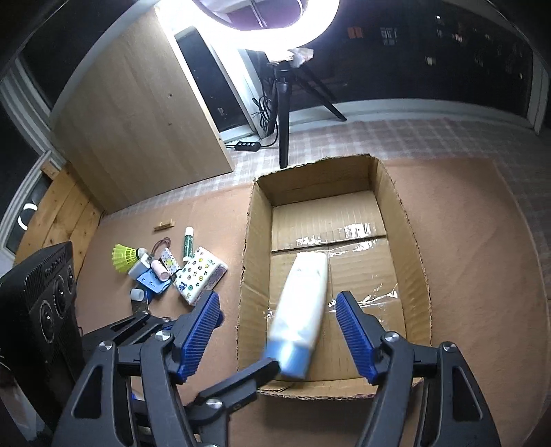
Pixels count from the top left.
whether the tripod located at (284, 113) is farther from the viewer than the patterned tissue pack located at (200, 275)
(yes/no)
Yes
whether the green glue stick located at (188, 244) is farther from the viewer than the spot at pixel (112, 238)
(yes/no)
No
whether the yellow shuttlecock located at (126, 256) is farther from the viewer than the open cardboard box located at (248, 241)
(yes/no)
Yes
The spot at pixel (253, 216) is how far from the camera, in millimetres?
258 mm
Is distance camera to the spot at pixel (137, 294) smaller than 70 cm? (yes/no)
Yes
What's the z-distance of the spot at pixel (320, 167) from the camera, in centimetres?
26.4 cm
